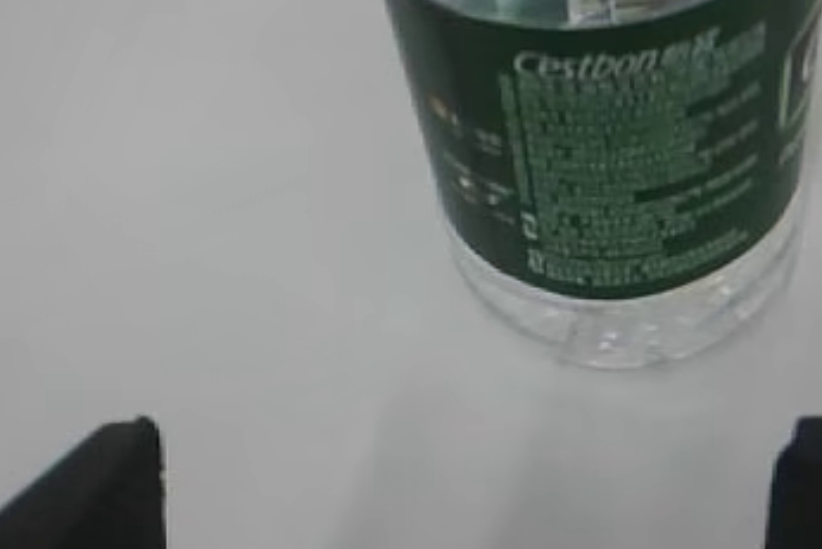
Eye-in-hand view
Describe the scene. A clear plastic bottle with a dark green label stands on a plain white surface, with its top cut off by the upper edge of the photo. Two black gripper fingers show at the bottom left and bottom right corners. The image is a little blurry, and the rest of the surface is empty.
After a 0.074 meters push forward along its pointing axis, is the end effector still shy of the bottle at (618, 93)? no
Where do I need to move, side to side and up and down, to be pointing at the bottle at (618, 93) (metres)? right by 0.020 meters; up by 0.030 meters
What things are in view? Labelled clear bottle, white surface, two dark gripper fingers
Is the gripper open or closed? The gripper is open, with its two dark fingers spread wide apart.
